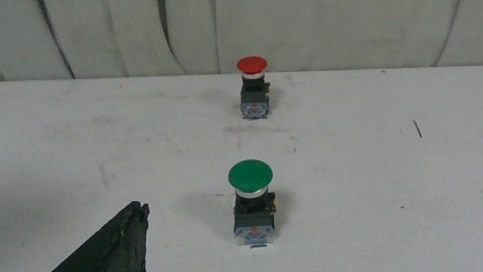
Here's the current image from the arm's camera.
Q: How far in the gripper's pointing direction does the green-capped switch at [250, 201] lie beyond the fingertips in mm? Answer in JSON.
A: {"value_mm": 216}
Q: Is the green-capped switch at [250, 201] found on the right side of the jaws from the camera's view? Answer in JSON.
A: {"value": false}
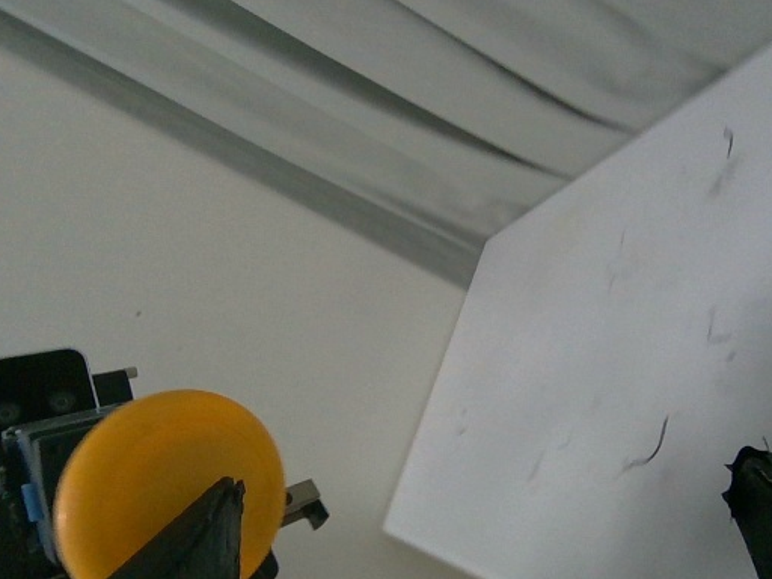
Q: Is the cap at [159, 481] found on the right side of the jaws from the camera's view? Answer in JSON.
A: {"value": false}
